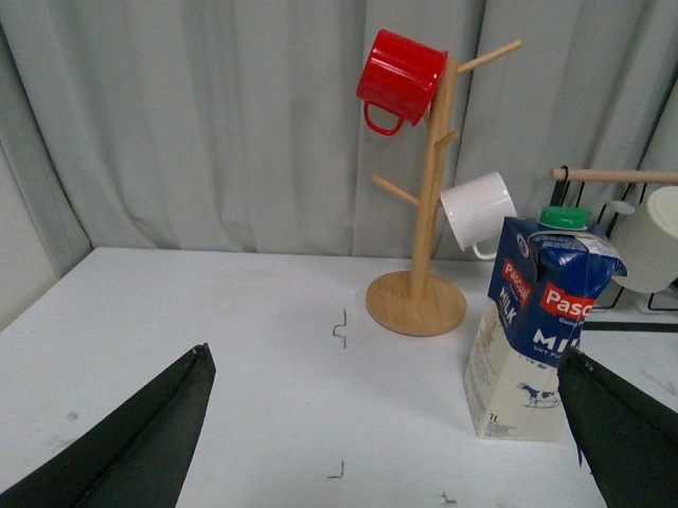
If this photo were rotated 90 degrees counterclockwise, would the white mug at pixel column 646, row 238 be above or below the cup?
=> above
With the camera looking straight north, which compass direction, east or west, leads from the white mug toward the cup?
=> west
